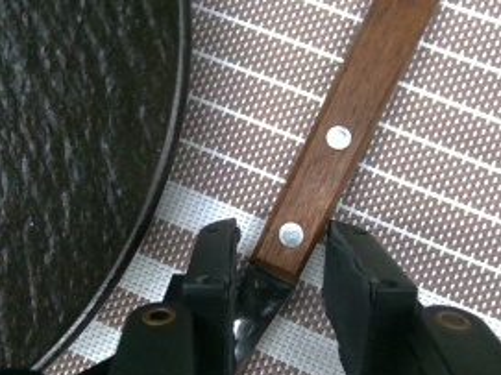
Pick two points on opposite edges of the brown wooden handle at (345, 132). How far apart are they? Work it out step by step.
Actual size ≈ 1.3 cm
Edge pixels: (317, 119), (369, 144)
Size in pixels = √((369 - 317)² + (144 - 119)²) = 58 px
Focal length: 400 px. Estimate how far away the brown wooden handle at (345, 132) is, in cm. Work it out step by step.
Depth = focal length · actual size / size in pixels = 400 · 1.3 / 58 = 9.0 cm
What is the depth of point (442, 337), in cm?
6.1
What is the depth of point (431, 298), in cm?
11.1
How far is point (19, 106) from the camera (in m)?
0.112
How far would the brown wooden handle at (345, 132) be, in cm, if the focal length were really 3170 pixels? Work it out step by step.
Depth = focal length · actual size / size in pixels = 3170 · 1.3 / 58 = 71.1 cm
